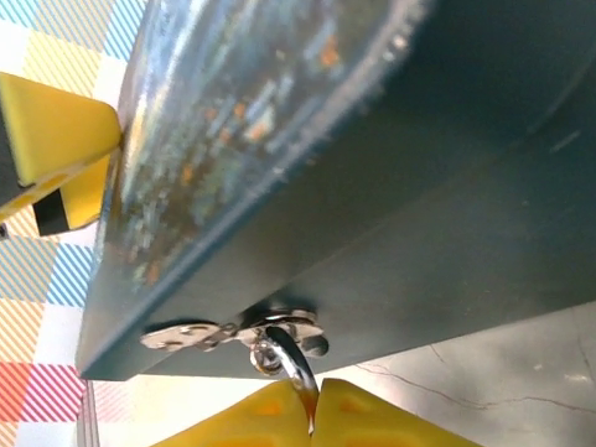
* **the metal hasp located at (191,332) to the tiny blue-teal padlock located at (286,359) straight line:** 1.8 cm
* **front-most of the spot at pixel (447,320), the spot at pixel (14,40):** the spot at pixel (447,320)
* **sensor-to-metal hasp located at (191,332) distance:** 9.0 cm
